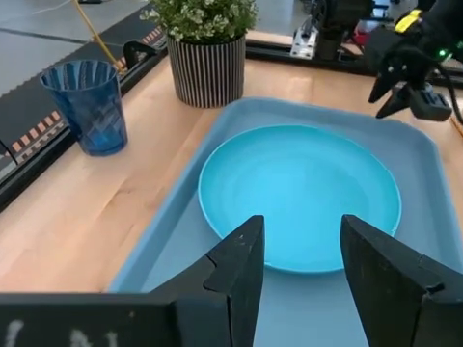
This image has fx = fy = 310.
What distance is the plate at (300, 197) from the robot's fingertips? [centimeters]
Straight-line range from the fingertips to the plate at (300, 197): 30.4 cm.
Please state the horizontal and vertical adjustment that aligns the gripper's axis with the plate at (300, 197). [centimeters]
In the gripper's own frame, pointing the fingers straight at the plate at (300, 197) calls for a shift of 2.4 cm to the right and 11.1 cm down.
